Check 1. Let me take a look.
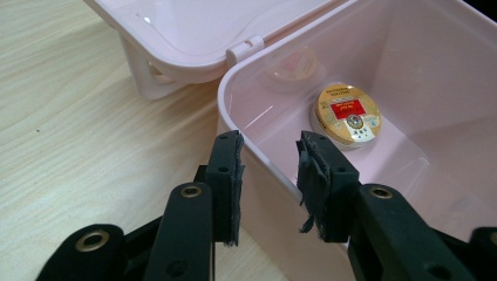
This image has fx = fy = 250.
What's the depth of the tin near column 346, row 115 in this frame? 24.5 cm
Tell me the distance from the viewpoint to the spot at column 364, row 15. 20.6 cm
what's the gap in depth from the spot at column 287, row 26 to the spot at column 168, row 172 6.2 cm
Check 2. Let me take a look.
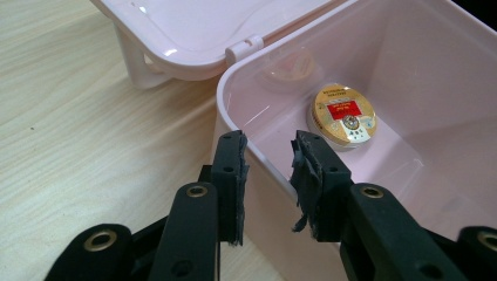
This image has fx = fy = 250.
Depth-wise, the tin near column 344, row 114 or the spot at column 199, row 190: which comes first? The spot at column 199, row 190
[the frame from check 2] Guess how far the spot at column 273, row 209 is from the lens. 12.6 cm
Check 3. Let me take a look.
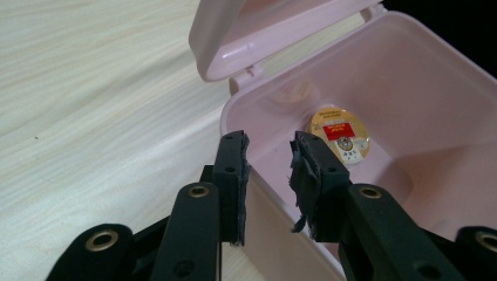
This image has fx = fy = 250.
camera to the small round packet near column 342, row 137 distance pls 26.6 cm
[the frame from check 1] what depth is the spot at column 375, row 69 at 26.2 cm
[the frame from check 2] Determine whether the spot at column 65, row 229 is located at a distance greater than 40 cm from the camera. No
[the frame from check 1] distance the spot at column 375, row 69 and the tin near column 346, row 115 6.4 cm
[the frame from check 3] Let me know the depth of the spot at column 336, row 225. 7.9 cm
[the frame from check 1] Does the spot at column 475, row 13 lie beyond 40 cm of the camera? No
